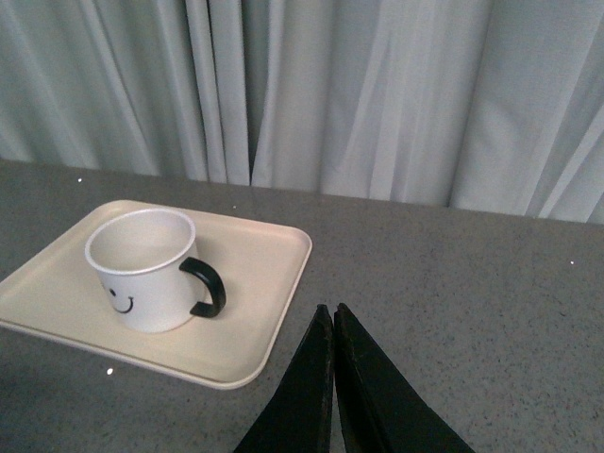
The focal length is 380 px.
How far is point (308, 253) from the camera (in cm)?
44.6
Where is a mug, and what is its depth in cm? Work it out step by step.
Position in the image: (142, 252)
Edges: (126, 214), (181, 324)
Apparent span = √((181 - 126)² + (324 - 214)²) = 123 px
Physical span ≈ 11.9 cm
Depth = focal length × physical span / apparent span = 380 × 11.9 / 123 = 36.8 cm
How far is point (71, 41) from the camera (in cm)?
53.0
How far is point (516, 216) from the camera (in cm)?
52.6
